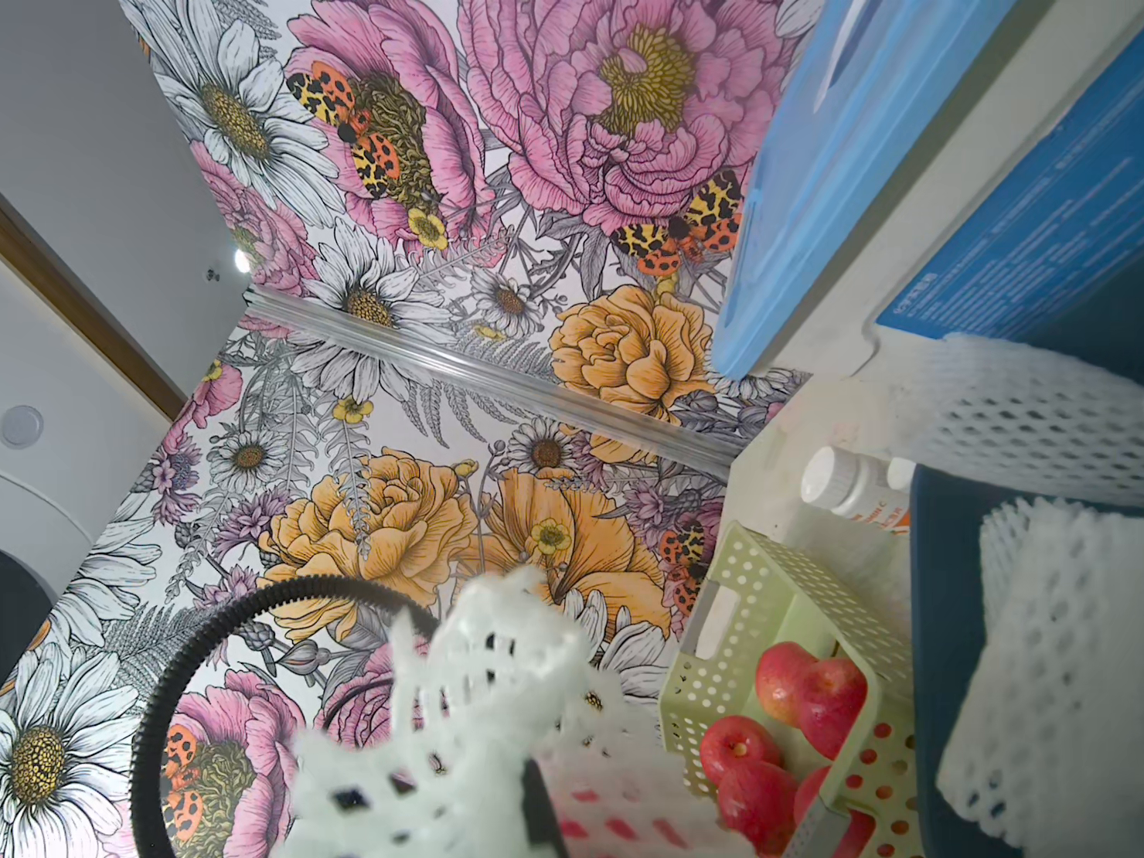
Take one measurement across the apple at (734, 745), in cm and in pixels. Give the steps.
Actual span ≈ 5.9 cm
Edge pixels: (699, 756), (769, 735)
Span in the image = √((769 − 699)² + (756 − 735)²) = 73 px
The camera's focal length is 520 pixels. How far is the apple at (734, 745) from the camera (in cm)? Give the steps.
Distance from the camera = focal length × actual span ÷ span in the image = 520 × 5.9 ÷ 73 = 42.0 cm
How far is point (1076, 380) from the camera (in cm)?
21.9
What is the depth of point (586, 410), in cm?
91.6
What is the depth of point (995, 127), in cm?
20.3
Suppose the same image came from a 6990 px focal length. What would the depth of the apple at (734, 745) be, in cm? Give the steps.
Distance from the camera = focal length × actual span ÷ span in the image = 6990 × 5.9 ÷ 73 = 564.9 cm
